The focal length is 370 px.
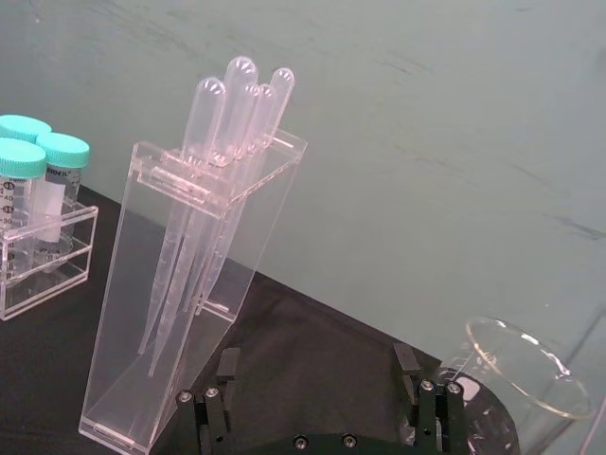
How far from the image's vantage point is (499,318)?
78.9 centimetres

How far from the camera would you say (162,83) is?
0.78 metres

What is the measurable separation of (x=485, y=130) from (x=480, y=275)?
29.3cm

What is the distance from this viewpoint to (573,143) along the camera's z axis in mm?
632

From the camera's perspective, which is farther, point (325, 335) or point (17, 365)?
point (325, 335)

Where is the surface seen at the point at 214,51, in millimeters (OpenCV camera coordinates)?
(-171, -349, 731)

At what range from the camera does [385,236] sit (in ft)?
2.58

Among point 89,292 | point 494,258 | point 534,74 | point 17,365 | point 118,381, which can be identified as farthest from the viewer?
point 494,258

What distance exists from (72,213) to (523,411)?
35.6 cm

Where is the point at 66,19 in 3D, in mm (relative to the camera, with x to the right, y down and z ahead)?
(-494, -441, 778)

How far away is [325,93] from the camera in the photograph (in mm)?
707

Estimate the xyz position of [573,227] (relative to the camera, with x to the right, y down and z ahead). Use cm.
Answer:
(49.8, -0.3, 67.7)

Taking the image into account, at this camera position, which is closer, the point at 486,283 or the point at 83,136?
the point at 486,283

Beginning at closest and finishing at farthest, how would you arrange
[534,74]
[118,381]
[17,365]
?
[118,381], [17,365], [534,74]

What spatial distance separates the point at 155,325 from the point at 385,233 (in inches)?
25.40

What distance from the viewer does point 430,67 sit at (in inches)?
25.37

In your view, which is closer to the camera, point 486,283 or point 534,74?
point 534,74

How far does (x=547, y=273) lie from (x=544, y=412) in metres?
0.58

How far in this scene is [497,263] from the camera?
0.74 metres

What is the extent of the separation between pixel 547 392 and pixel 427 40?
56.8 cm

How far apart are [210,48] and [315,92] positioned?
0.748ft

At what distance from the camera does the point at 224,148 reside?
187 millimetres

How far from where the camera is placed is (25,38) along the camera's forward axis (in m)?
0.81
